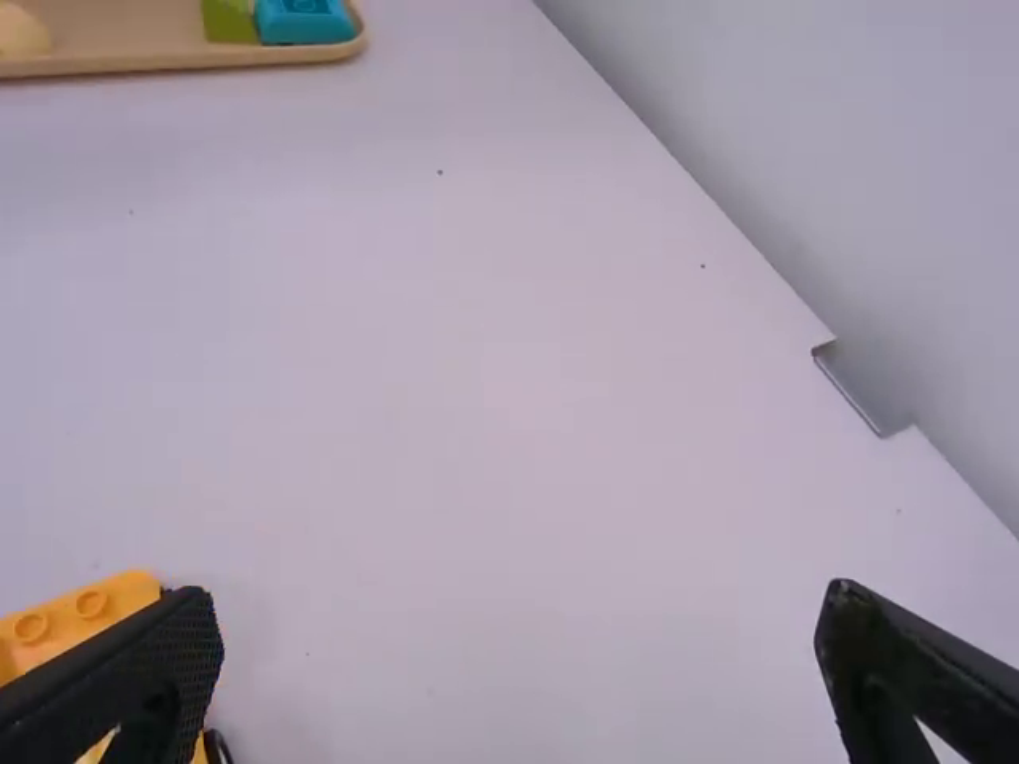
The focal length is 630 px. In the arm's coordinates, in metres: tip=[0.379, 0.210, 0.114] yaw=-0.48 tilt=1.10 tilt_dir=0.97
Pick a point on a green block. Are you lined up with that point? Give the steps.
Green block: at (231, 23)
Going straight down, the gripper lands at: (418, 744)
Error right in the image ≈ -0.158 m
Error up in the image ≈ 0.401 m
Image right, in the arm's axes = (cos(yaw), sin(yaw)) = (cos(-0.48), sin(-0.48)) = (0.887, -0.462)
Image up, in the arm's axes = (-sin(yaw), cos(yaw)) = (0.462, 0.887)
Move = error right × image right + error up × image up = -0.158 × (0.887, -0.462) + 0.401 × (0.462, 0.887) = (0.045, 0.429) m
Goal = tip + move = (0.379, 0.210) + (0.045, 0.429) = (0.424, 0.639) m
Distance to move = √(0.045² + 0.429²) = 0.431 m
Lined up (within 0.02 m)? 0.431 ≥ 0.02, so no
